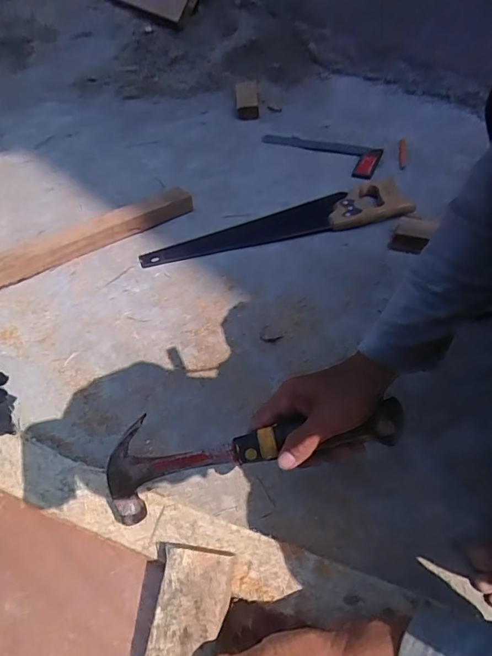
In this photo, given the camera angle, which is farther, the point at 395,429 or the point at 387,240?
the point at 387,240

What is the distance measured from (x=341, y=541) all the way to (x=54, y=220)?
832mm

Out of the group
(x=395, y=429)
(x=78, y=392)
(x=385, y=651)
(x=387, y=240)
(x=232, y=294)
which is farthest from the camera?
(x=387, y=240)

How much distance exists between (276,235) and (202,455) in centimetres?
52.0

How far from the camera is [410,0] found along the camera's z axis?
984mm

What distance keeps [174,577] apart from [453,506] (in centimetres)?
31.2

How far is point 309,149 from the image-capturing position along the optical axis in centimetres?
104.2

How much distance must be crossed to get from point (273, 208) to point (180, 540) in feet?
2.16

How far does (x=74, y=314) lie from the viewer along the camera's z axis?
71.2 centimetres

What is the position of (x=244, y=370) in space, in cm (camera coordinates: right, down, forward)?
(-0.3, 6.0, 62.4)

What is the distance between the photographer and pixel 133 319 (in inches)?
27.40

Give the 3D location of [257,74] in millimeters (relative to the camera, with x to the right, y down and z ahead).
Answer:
(32, -716, 1233)

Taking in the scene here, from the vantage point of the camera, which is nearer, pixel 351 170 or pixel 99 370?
pixel 99 370

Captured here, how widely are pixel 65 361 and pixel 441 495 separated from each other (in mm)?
532

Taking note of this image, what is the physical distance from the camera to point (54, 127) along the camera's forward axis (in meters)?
1.25

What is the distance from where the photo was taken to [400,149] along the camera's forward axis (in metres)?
1.00

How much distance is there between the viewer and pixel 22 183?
3.511ft

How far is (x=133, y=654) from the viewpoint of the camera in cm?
40.9

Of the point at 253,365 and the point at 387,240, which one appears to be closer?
the point at 253,365

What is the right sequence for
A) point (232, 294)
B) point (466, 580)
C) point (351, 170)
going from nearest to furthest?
point (466, 580) → point (232, 294) → point (351, 170)

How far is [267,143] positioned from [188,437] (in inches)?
32.44

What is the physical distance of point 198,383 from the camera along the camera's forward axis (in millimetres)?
613

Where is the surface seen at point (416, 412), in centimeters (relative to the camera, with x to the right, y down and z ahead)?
(21.9, 10.9, 56.1)
